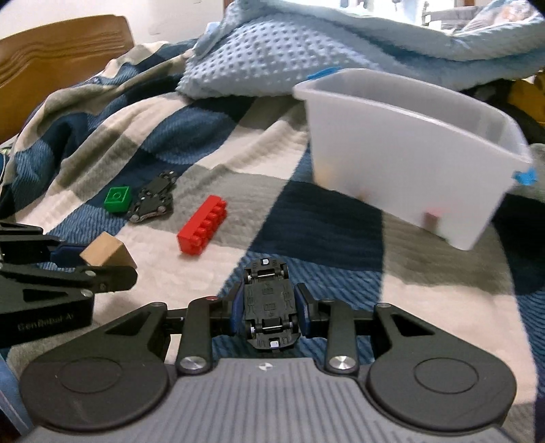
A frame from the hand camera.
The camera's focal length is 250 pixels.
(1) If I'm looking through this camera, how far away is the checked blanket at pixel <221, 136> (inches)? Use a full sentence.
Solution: Seen from the camera, the checked blanket at pixel <221, 136> lies at a depth of 17.7in.
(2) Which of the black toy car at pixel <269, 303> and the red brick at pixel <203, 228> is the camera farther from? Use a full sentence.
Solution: In terms of distance to the camera, between the black toy car at pixel <269, 303> and the red brick at pixel <203, 228> the larger belongs to the red brick.
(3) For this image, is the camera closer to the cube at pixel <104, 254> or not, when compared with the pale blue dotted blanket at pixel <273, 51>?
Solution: Yes
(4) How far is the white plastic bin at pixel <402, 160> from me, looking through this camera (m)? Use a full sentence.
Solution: Along the camera's viewing axis, the white plastic bin at pixel <402, 160> is 0.232m out.
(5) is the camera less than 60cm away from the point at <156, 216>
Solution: Yes
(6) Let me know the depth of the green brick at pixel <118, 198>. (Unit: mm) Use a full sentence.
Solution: The range from the camera to the green brick at pixel <118, 198> is 305mm.
